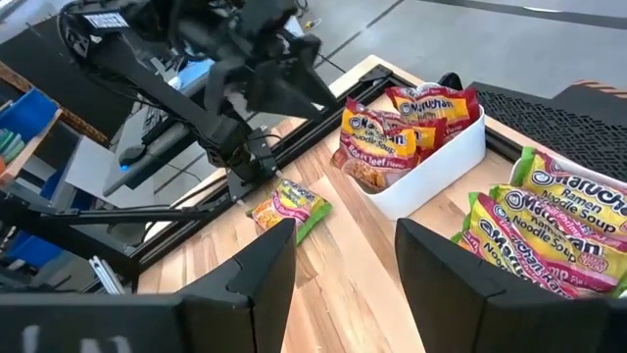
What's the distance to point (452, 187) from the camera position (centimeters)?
47 centimeters
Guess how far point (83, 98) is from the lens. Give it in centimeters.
372 centimeters
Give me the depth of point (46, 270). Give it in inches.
95 inches
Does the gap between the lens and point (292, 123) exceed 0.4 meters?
yes
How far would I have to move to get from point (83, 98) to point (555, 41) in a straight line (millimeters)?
4531 millimeters
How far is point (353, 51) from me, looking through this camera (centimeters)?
276 centimeters
